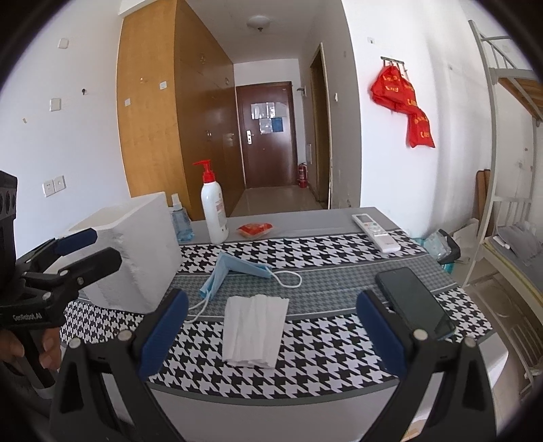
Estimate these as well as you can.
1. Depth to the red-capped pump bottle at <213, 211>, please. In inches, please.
18.0
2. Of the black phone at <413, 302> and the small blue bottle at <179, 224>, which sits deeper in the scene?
small blue bottle
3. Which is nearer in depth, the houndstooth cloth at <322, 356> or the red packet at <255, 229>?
houndstooth cloth
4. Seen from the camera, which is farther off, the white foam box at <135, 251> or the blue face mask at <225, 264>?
blue face mask
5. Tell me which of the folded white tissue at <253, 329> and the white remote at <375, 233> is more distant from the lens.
white remote
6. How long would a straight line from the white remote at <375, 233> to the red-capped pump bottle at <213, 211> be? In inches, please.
14.5
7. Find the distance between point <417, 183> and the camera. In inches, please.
50.5
